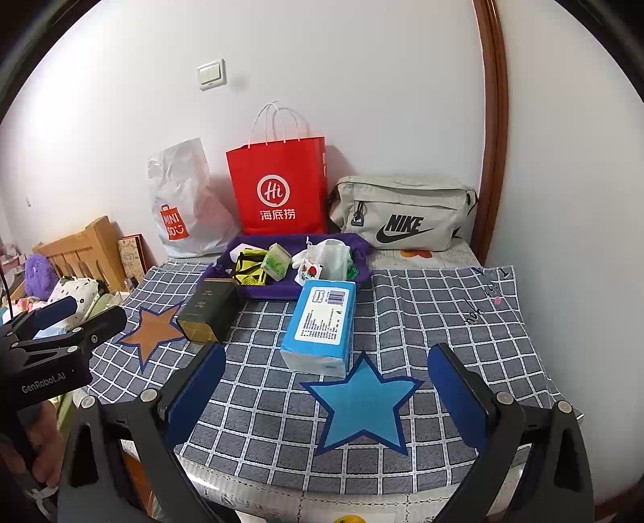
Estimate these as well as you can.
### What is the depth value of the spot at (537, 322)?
About 42.1 centimetres.

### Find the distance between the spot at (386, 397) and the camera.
About 30.1 centimetres.

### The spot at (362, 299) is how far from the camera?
About 48.2 centimetres.

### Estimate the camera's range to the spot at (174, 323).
About 43.2 centimetres.

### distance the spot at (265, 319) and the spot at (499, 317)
About 45.2 centimetres.

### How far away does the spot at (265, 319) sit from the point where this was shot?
About 44.7 centimetres.

